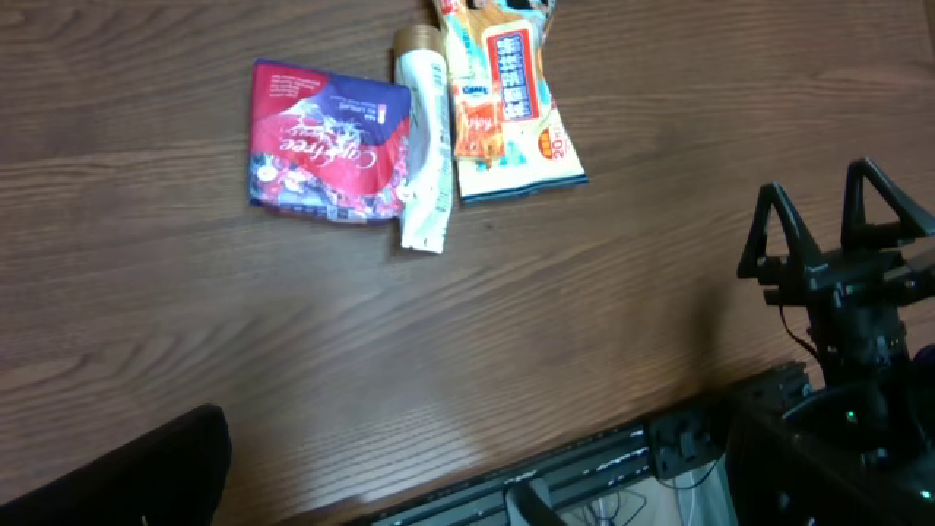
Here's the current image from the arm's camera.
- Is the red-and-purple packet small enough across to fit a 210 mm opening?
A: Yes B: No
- A
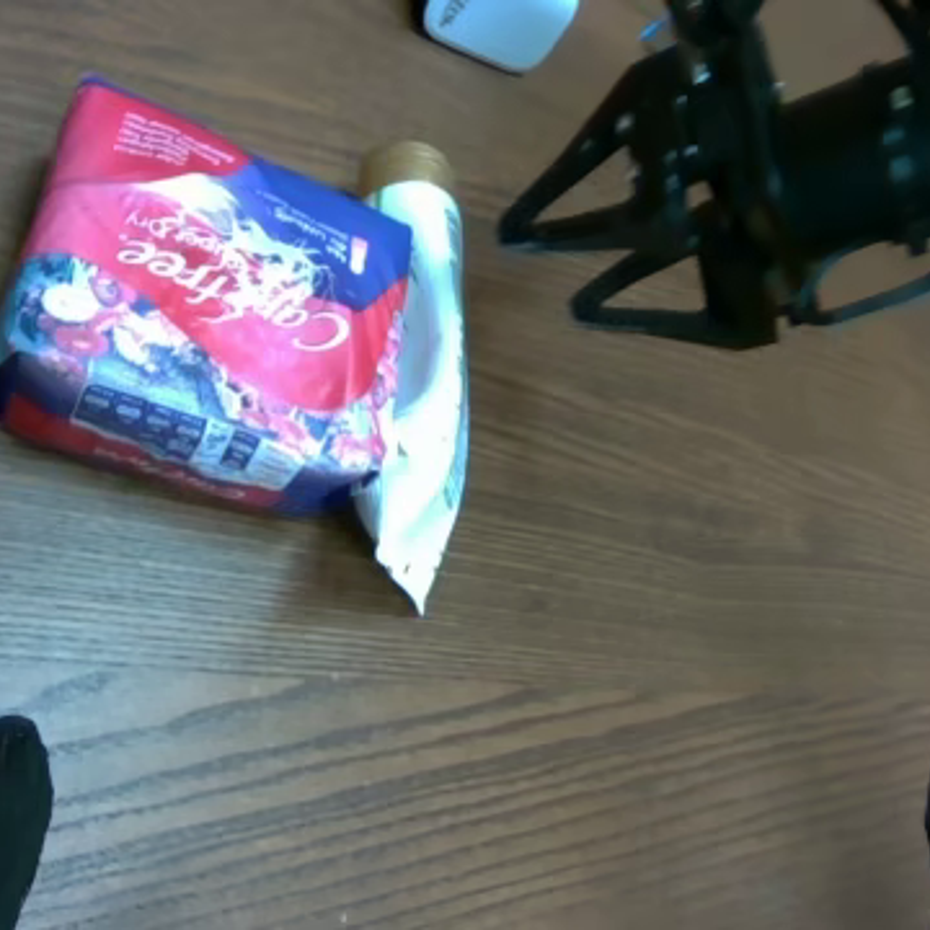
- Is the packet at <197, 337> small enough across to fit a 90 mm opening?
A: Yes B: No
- B
